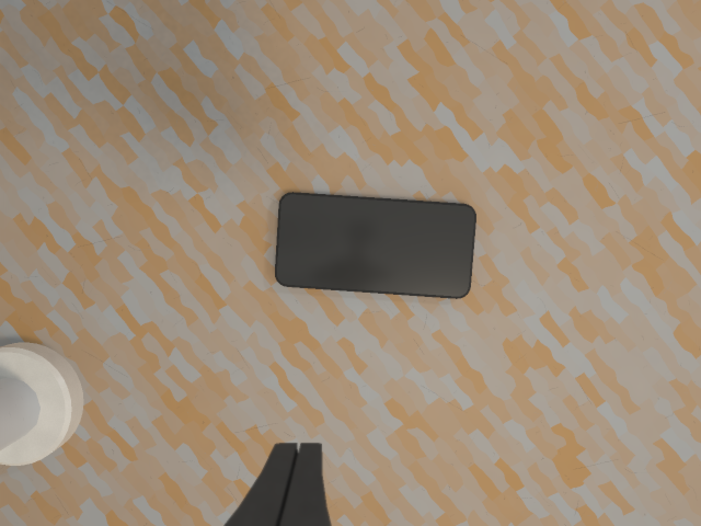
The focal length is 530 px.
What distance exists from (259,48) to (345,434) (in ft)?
0.977

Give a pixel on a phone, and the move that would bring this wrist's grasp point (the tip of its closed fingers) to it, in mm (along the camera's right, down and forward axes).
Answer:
[375,244], offset (30, -57, 264)

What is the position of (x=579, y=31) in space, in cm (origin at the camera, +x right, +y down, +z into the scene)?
(16.7, -16.9, 38.4)

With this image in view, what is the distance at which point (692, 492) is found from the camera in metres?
0.403

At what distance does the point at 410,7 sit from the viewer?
15.18 inches

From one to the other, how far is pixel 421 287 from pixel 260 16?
23.2cm

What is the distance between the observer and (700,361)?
1.301ft

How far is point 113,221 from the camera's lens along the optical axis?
40.0 cm

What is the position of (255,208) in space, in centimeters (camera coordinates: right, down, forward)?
(-7.1, -4.1, 39.7)

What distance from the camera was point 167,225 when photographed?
399 millimetres

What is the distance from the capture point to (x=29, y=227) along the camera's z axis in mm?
401

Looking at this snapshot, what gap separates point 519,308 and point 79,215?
1.118ft

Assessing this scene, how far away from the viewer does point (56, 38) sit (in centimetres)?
39.2

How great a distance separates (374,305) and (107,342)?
0.207m

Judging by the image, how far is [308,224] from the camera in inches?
15.29
